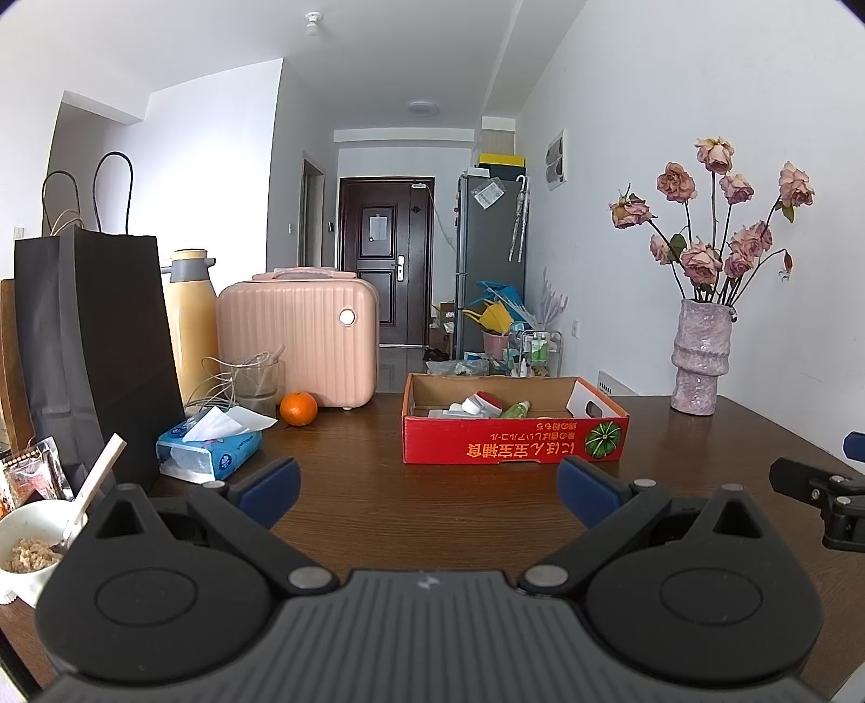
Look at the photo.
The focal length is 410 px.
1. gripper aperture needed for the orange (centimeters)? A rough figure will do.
About 7 centimetres
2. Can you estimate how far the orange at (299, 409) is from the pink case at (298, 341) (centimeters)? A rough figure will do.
About 12 centimetres
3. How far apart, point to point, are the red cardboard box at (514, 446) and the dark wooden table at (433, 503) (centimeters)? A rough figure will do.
About 15 centimetres
